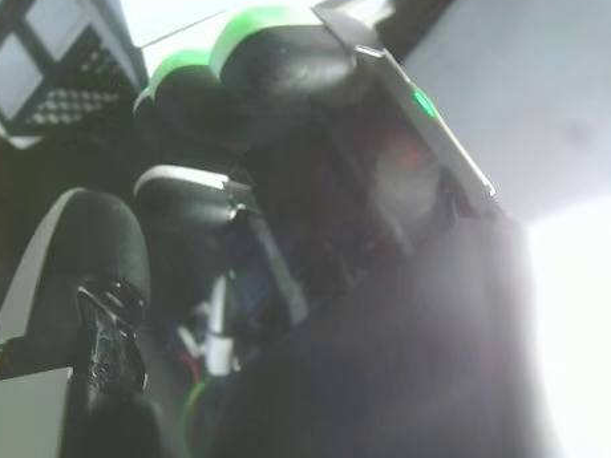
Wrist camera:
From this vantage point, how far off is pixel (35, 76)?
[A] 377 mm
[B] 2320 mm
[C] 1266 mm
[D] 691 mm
[A]
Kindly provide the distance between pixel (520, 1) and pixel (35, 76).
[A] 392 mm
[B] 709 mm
[A]
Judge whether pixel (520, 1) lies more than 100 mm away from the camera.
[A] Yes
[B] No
[A]
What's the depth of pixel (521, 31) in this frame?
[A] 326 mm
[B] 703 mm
[A]
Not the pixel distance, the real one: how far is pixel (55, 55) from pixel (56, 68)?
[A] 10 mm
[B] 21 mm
[A]
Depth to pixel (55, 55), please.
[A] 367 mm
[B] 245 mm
[A]
